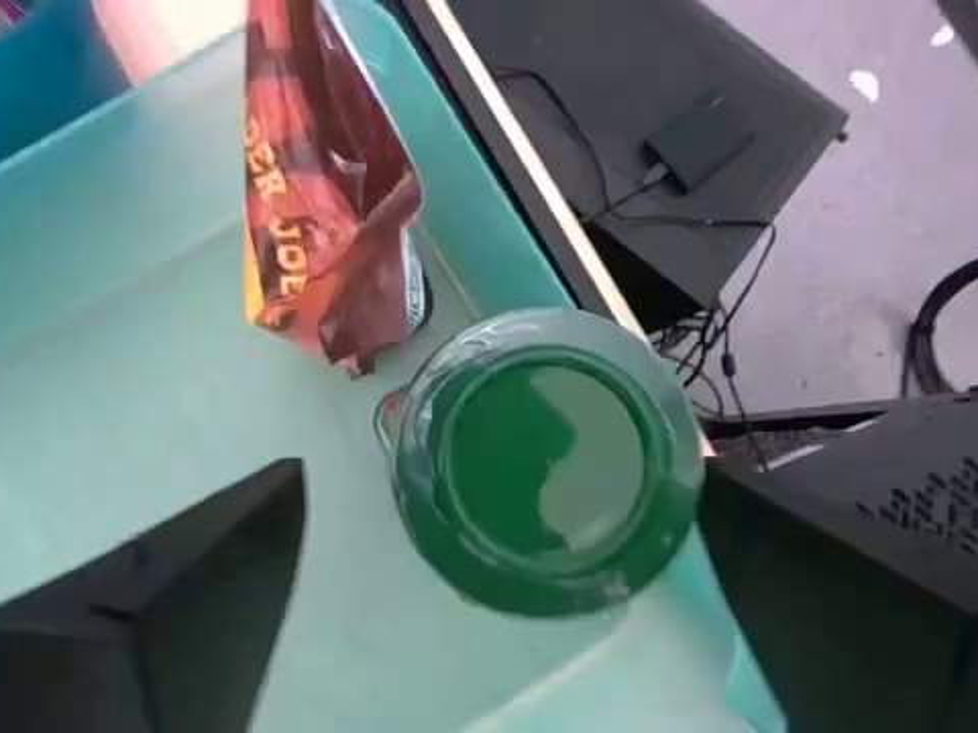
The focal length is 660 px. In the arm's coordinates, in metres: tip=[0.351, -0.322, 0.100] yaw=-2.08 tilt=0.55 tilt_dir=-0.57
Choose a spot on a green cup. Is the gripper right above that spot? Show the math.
Green cup: pixel (553, 485)
Spot straight below the gripper: (500, 484)
Gap right in the picture ≈ 0.005 m
Gap up in the picture ≈ -0.001 m
Picture right, in the arm's axes = (cos(yaw), sin(yaw)) = (cos(-2.08), sin(-2.08)) = (-0.487, -0.873)
Picture up, in the arm's axes = (-sin(yaw), cos(yaw)) = (0.873, -0.487)
Move = gap right × picture right + gap up × picture up = 0.005 × (-0.487, -0.873) + (-0.001) × (0.873, -0.487) = (-0.003, -0.004) m
Target = tip + move = (0.351, -0.322) + (-0.003, -0.004) = (0.348, -0.326) m
Distance to move = √((-0.003)² + (-0.004)²) = 0.005 m
Lined up (within 0.02 m)? 0.005 < 0.02, so yes
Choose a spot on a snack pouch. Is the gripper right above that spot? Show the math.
Snack pouch: pixel (314, 194)
Spot straight below the gripper: (500, 484)
Gap right in the picture ≈ -0.029 m
Gap up in the picture ≈ 0.038 m
Picture right, in the arm's axes = (cos(yaw), sin(yaw)) = (cos(-2.08), sin(-2.08)) = (-0.487, -0.873)
Picture up, in the arm's axes = (-sin(yaw), cos(yaw)) = (0.873, -0.487)
Move = gap right × picture right + gap up × picture up = -0.029 × (-0.487, -0.873) + 0.038 × (0.873, -0.487) = (0.047, 0.007) m
Target = tip + move = (0.351, -0.322) + (0.047, 0.007) = (0.398, -0.315) m
Distance to move = √(0.047² + 0.007²) = 0.048 m
Lined up (within 0.02 m)? 0.048 ≥ 0.02, so no
